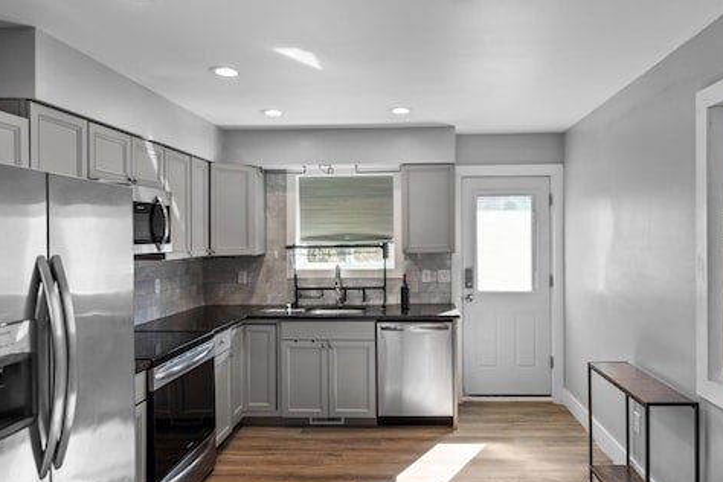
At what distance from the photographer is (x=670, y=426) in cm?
262

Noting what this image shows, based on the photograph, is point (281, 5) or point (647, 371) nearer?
point (281, 5)

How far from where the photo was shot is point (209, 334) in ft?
11.1

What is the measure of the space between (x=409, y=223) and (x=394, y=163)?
0.54 m

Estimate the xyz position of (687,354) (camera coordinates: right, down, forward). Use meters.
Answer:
(1.60, 0.56, 2.44)

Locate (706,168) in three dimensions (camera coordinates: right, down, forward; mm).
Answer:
(1562, -328, 2240)

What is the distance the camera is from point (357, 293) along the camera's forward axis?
4.80m

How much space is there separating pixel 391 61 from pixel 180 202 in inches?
74.8

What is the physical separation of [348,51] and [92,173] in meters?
1.46

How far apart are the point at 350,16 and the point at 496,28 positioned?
66 centimetres

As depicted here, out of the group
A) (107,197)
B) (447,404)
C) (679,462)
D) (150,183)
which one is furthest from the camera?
(447,404)

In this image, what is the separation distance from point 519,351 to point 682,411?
230 centimetres

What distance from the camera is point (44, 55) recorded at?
8.08ft

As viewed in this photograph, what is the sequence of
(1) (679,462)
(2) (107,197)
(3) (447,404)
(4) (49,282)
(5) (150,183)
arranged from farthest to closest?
(3) (447,404), (5) (150,183), (1) (679,462), (2) (107,197), (4) (49,282)

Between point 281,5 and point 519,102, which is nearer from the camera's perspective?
point 281,5

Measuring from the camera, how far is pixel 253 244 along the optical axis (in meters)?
4.59

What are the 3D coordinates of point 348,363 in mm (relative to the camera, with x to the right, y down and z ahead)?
(-96, 985, 4191)

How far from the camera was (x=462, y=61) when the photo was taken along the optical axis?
2778 mm

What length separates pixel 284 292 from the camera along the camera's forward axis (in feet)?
15.9

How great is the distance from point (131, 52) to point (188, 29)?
489 millimetres

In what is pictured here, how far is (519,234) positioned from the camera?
15.6 ft

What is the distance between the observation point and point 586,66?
111 inches

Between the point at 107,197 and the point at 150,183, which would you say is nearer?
the point at 107,197
